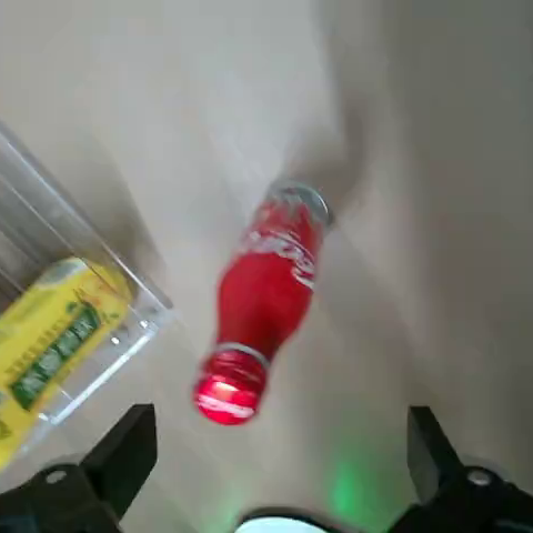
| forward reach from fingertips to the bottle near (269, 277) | 2.5 inches |
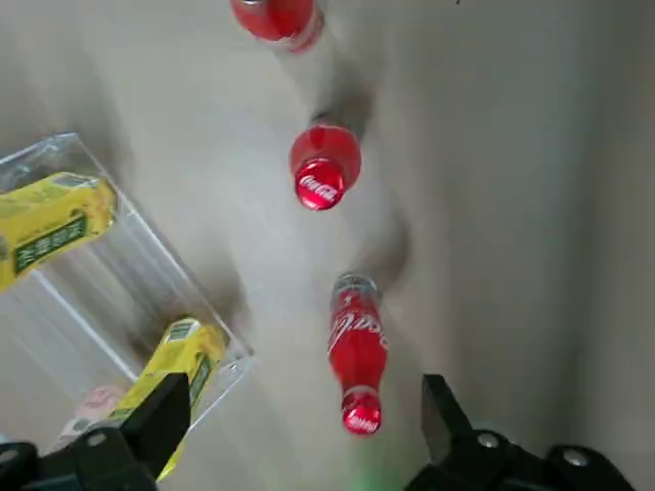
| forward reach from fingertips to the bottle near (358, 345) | 6.6 inches |
